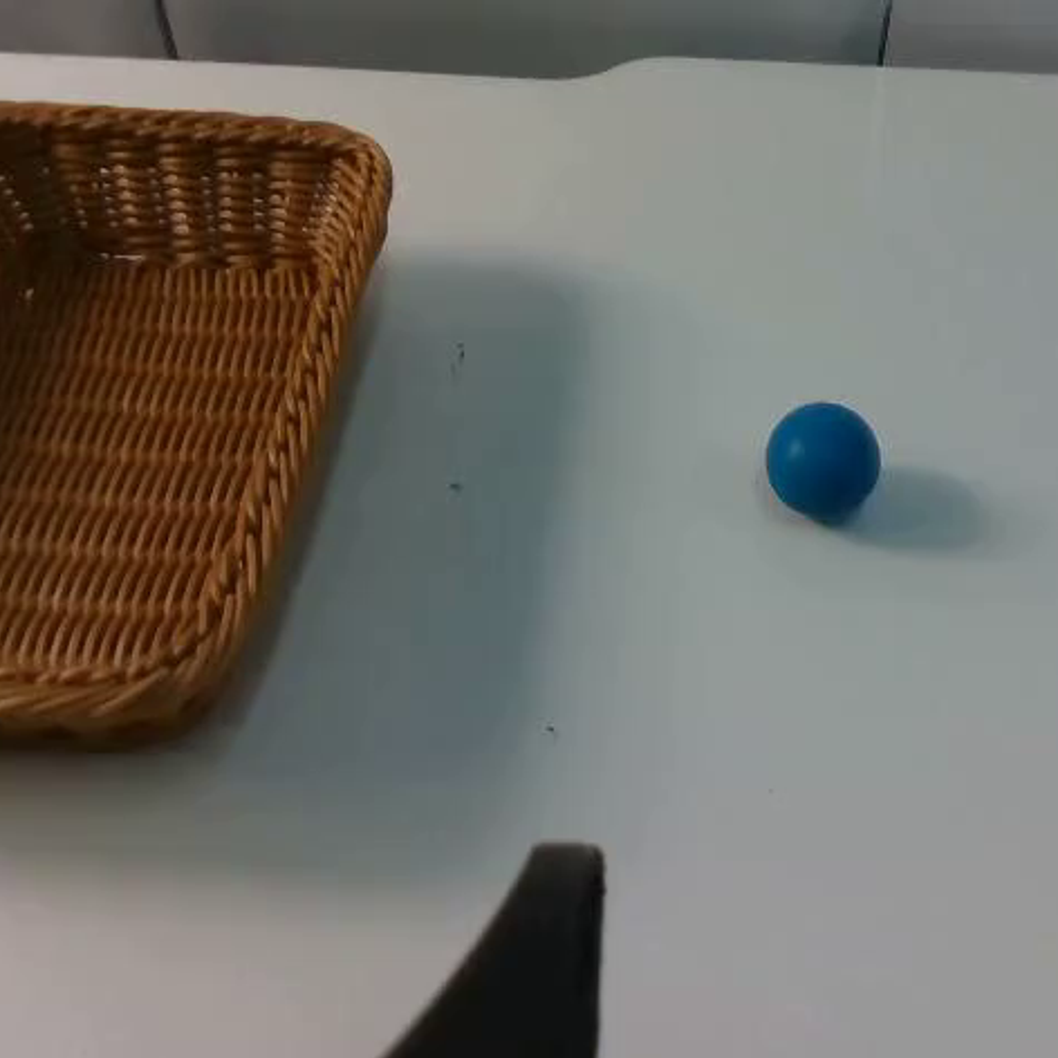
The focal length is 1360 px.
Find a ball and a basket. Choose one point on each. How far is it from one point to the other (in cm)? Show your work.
Ball: at (819, 460), depth ≈ 48.2 cm
Basket: at (299, 460), depth ≈ 44.4 cm
Gap across the image ≈ 17.3 cm
Depth gap = 48.2 − 44.4 = 3.8 cm
Distance = √(gap across the image² + depth gap²) = √(17.3² + 3.8²) = 17.7 cm
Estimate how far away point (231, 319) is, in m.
0.557
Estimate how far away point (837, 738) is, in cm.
44.6
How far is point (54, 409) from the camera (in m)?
0.525
